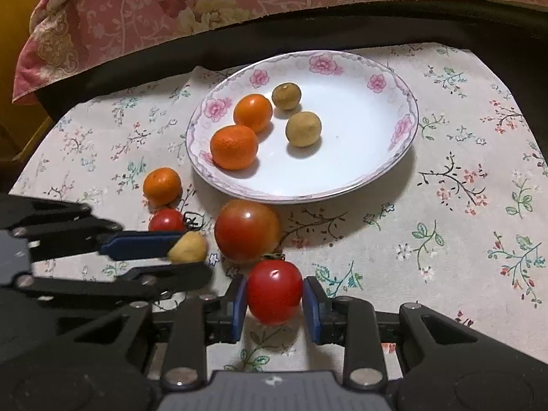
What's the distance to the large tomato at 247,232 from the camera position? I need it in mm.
185 mm.
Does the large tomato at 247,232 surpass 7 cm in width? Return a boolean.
False
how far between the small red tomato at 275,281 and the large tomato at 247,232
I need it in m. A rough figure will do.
0.05 m.
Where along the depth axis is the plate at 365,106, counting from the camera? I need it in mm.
257 mm.
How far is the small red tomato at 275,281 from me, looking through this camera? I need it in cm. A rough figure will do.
14 cm.
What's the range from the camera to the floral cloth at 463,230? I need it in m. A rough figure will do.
0.19 m.
